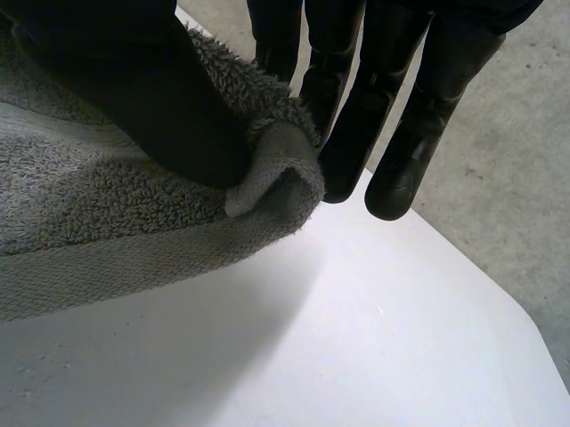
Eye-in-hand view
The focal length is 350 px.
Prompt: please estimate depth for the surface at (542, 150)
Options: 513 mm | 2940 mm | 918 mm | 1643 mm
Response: 513 mm

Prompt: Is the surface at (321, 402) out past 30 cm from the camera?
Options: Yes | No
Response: No

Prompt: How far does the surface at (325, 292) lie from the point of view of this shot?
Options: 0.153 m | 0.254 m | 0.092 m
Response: 0.254 m

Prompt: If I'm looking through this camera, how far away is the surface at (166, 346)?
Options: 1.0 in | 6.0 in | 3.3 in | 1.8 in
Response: 6.0 in

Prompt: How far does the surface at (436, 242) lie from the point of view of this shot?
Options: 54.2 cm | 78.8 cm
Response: 54.2 cm

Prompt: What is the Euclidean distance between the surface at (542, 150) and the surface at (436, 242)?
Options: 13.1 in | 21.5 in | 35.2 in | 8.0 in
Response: 8.0 in

